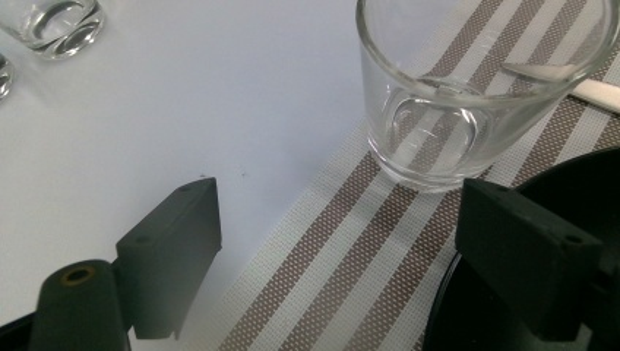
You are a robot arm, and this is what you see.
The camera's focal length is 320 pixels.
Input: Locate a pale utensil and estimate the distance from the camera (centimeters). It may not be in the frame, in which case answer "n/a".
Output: [595, 91], 16.5cm
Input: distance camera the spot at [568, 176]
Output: 12.9cm.
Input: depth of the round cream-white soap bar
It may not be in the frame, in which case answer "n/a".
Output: n/a
